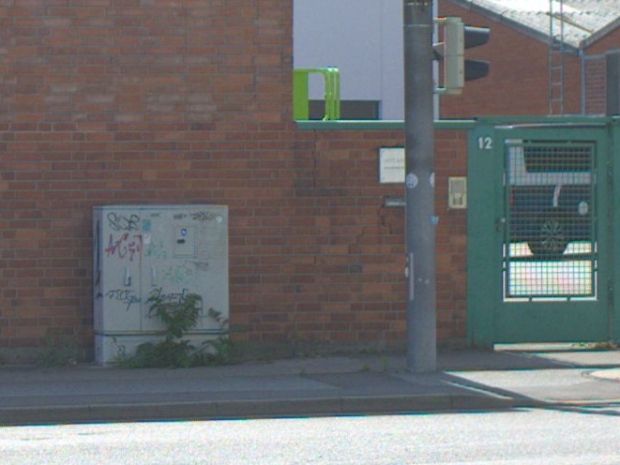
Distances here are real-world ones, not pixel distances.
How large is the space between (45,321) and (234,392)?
3818 mm

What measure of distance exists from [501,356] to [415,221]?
5.94ft

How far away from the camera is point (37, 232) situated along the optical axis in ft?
90.9

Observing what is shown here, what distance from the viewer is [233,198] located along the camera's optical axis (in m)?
27.7

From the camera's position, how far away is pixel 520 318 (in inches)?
1141

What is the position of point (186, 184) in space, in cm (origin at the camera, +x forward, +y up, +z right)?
(2806, 42, -108)

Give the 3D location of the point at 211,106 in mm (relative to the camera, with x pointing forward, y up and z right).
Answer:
(28108, 1093, -856)

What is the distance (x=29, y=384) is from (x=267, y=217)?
431 cm

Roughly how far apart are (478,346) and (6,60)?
4826 mm

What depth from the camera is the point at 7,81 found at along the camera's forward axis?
27613 mm

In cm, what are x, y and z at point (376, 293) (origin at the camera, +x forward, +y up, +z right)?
(2856, -54, 58)

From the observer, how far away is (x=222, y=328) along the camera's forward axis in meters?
27.8

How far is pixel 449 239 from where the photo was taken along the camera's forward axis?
27.0 metres

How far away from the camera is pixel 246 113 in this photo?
28212 millimetres

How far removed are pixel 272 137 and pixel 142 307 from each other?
78.0 inches

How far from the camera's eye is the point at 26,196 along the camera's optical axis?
2768cm

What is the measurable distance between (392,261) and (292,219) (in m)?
0.98

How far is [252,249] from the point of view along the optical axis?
28.0m
